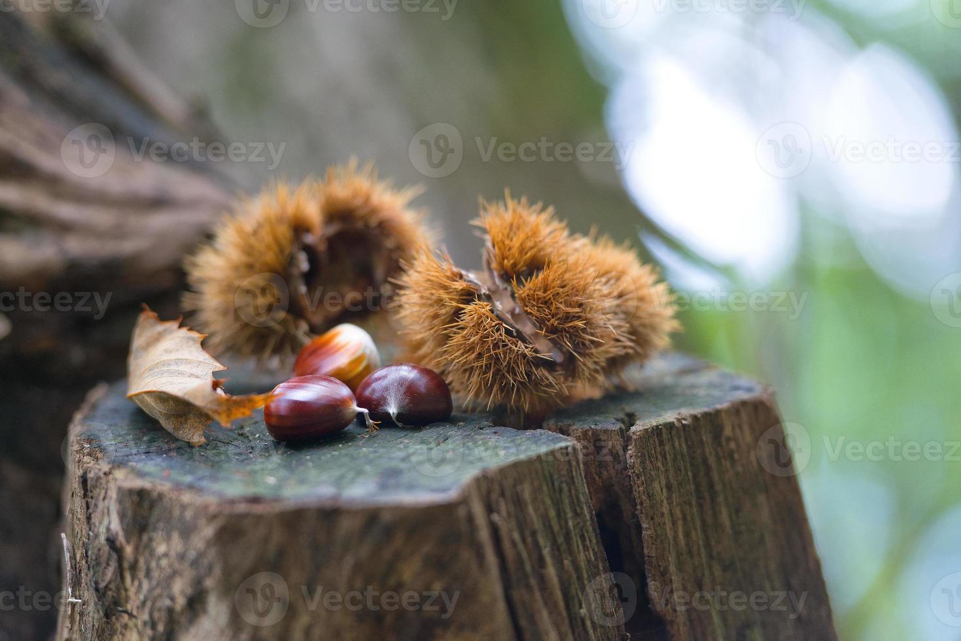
<question>How wide is the spiky chestnut burr at (534, 312) where the fingers would close on it (mm)?</question>
<answer>approximately 86 millimeters</answer>
<question>How long is the shiny brown chestnut at (309, 407) in actual size (mm)?</question>
<answer>approximately 26 millimeters</answer>
<question>how far apart the spiky chestnut burr at (534, 312) and the curled dry leaf at (180, 380)
Give it in mm.</question>
<answer>approximately 104 millimeters</answer>
<question>How far off is the spiky chestnut burr at (534, 312) from whoever took this picture (mm)?</question>
<answer>approximately 219 millimeters</answer>
